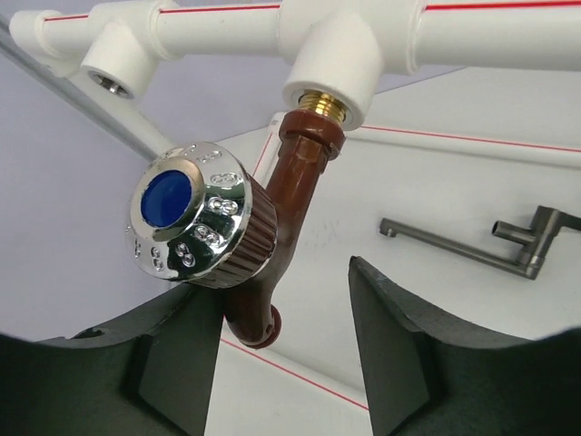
Among the white tee fitting located at x=339, y=43 and the white pipe located at x=241, y=29, the end effector's fingertips are closer to the white tee fitting.
